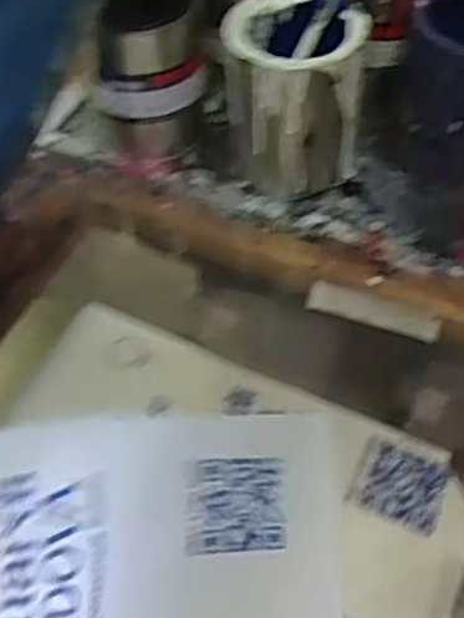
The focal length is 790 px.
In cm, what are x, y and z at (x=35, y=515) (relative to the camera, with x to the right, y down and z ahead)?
(-9.7, 10.1, 39.5)

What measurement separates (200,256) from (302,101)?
0.577 ft

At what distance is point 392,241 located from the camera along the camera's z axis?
635 millimetres

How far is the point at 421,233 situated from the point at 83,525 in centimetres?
37.4

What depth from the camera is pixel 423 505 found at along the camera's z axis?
1.671ft

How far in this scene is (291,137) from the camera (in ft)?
2.008

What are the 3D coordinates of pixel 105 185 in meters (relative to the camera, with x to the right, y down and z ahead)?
(-0.108, -0.105, 0.667)

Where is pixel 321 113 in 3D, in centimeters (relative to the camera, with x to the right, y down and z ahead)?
(6.9, -15.1, 60.0)

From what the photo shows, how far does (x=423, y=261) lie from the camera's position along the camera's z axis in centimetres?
62.1

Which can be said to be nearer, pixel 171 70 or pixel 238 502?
pixel 238 502

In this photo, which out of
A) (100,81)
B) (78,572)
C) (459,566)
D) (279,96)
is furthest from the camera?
(100,81)

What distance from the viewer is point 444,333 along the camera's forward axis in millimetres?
593

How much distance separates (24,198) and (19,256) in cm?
6.8

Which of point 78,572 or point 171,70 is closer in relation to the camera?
point 78,572

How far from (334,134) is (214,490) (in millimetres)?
320

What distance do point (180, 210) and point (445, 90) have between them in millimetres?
234

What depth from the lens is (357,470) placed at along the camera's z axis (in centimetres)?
52.2

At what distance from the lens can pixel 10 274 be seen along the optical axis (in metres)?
0.634

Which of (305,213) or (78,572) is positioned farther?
(305,213)

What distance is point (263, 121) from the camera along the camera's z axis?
603 mm

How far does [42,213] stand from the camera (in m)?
0.668

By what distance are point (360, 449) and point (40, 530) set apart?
22.5 cm

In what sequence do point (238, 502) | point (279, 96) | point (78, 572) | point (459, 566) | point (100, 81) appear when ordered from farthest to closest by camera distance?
1. point (100, 81)
2. point (279, 96)
3. point (459, 566)
4. point (238, 502)
5. point (78, 572)
